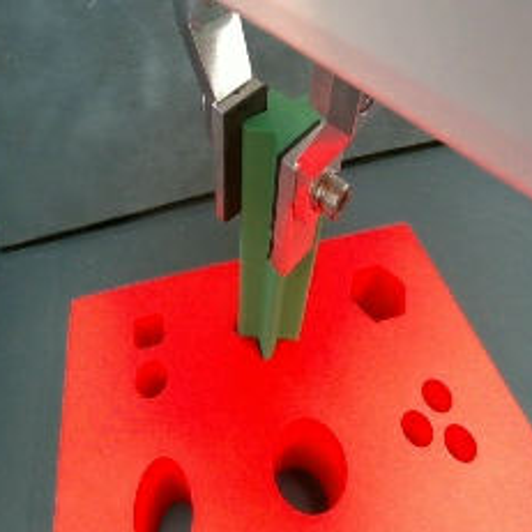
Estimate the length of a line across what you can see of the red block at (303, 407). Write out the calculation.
Actual size: about 23.6 cm
Edges: (65, 407), (517, 407)
Apparent size = 517 - 65 = 452 px
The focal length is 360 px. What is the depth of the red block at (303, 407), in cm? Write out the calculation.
Depth = focal length * actual size / apparent size = 360 * 23.6 / 452 = 18.8 cm
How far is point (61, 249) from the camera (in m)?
0.322
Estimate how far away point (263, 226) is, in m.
0.156
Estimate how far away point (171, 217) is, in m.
0.340
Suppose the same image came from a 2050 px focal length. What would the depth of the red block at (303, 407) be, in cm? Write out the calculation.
Depth = focal length * actual size / apparent size = 2050 * 23.6 / 452 = 107.0 cm
